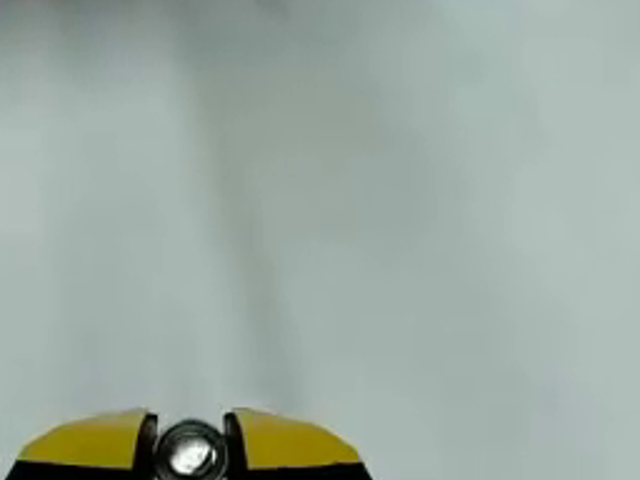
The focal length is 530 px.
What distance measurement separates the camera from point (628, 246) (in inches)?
9.96

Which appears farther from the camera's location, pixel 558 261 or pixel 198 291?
pixel 558 261

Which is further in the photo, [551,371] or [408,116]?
[408,116]

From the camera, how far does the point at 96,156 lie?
229mm

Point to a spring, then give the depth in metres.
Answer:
(191, 456), 0.122 metres

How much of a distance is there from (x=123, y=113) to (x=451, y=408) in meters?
0.20

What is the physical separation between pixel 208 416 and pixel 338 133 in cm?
14.7

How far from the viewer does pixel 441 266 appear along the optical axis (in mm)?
229

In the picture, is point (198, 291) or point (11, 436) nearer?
point (11, 436)

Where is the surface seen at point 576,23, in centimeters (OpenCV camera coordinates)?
(20.9, -15.5, 35.4)

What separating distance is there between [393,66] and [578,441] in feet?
0.71

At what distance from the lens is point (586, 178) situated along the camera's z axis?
0.890 ft

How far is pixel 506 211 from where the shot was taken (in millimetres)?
250

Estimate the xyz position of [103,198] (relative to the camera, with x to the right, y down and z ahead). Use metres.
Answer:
(-0.095, -0.018, 0.219)

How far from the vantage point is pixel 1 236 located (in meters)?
0.20

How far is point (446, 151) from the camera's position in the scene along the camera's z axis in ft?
0.86

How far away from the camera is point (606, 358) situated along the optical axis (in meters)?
0.22

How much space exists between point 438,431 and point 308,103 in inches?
6.60
